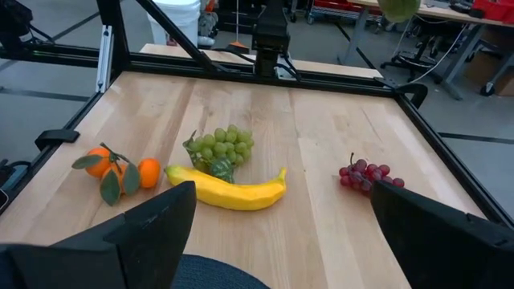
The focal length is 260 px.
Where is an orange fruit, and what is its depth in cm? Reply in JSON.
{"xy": [148, 167], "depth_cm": 37.3}
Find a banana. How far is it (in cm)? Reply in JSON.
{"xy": [229, 196], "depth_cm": 36.5}
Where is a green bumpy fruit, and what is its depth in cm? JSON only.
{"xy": [398, 13], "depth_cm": 20.8}
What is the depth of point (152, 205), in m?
0.08
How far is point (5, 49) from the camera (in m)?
0.60
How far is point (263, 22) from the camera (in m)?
0.58
